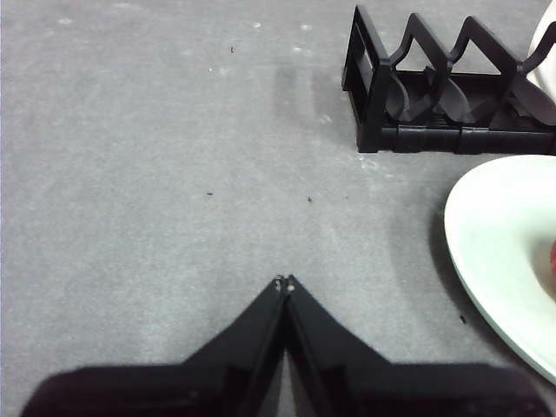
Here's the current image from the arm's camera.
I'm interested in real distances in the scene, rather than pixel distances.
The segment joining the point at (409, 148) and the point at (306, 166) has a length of 9.2 centimeters.
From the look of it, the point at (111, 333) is 20.6 centimeters from the camera.
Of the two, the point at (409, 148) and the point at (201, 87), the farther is the point at (201, 87).
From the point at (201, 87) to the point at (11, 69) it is 18.9 centimeters.
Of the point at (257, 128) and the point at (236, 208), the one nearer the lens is the point at (236, 208).
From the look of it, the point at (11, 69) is 39.2 centimeters from the camera.
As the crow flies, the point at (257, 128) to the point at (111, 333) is 20.7 centimeters.
